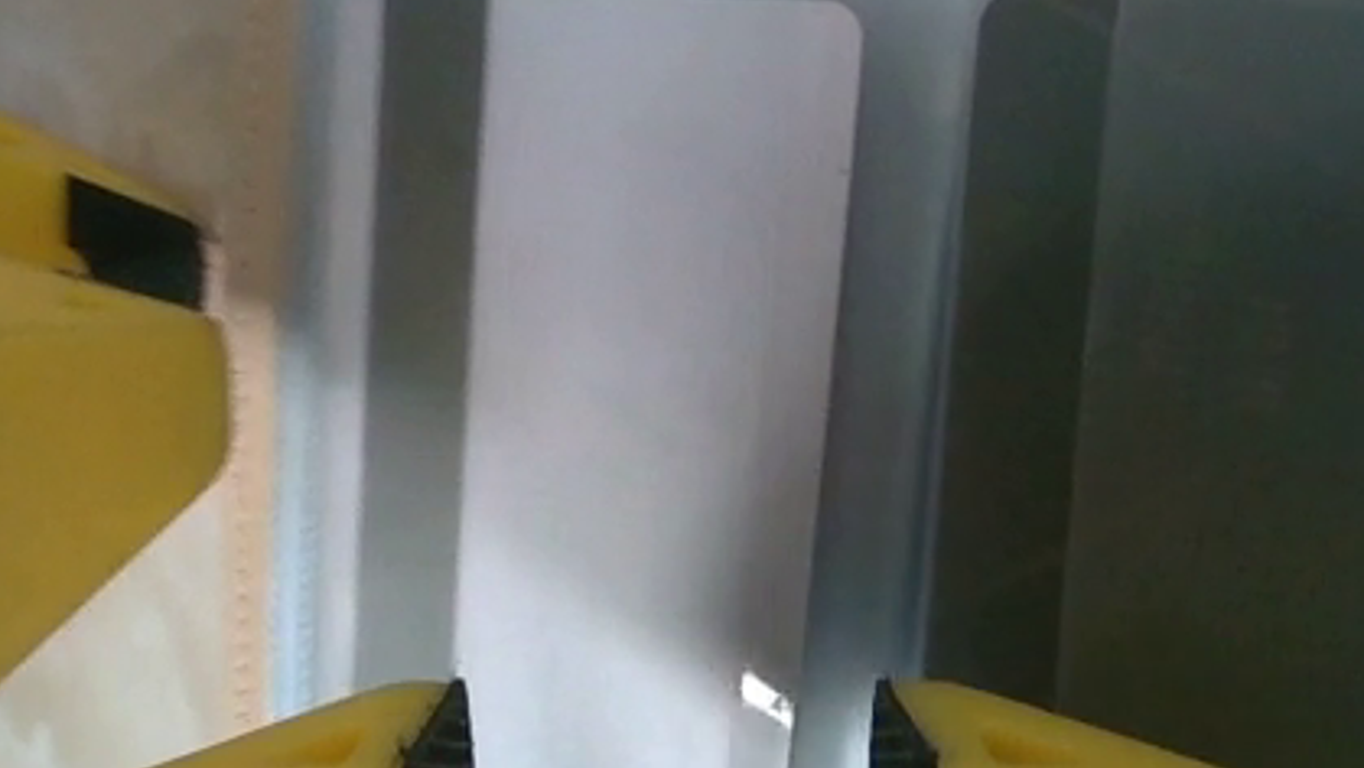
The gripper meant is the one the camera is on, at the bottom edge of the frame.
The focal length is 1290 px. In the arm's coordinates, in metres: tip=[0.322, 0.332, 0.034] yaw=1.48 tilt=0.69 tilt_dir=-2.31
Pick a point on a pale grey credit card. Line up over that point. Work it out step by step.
Pale grey credit card: at (633, 411)
Where the gripper would land: (803, 657)
Error right in the picture: about -0.018 m
Error up in the picture: about 0.020 m
Picture right, in the arm's axes = (cos(yaw), sin(yaw)) = (cos(1.48), sin(1.48)) = (0.091, 0.996)
Picture up, in the arm's axes = (-sin(yaw), cos(yaw)) = (-0.996, 0.091)
Move = error right * picture right + error up * picture up = -0.018 * (0.091, 0.996) + 0.020 * (-0.996, 0.091) = (-0.022, -0.016) m
Target = tip + move = (0.322, 0.332) + (-0.022, -0.016) = (0.300, 0.316) m
Distance to move = sqrt((-0.022)^2 + (-0.016)^2) = 0.027 m
Lined up to begin with (within 0.02 m)? 0.027 >= 0.02, so no
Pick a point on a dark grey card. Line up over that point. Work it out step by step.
Dark grey card: at (1316, 411)
Where the gripper would land: (803, 657)
Error right in the picture: about 0.040 m
Error up in the picture: about 0.026 m
Picture right, in the arm's axes = (cos(yaw), sin(yaw)) = (cos(1.48), sin(1.48)) = (0.091, 0.996)
Picture up, in the arm's axes = (-sin(yaw), cos(yaw)) = (-0.996, 0.091)
Move = error right * picture right + error up * picture up = 0.040 * (0.091, 0.996) + 0.026 * (-0.996, 0.091) = (-0.022, 0.042) m
Target = tip + move = (0.322, 0.332) + (-0.022, 0.042) = (0.300, 0.374) m
Distance to move = sqrt((-0.022)^2 + 0.042^2) = 0.047 m
Lined up to begin with (within 0.02 m)? 0.047 >= 0.02, so no
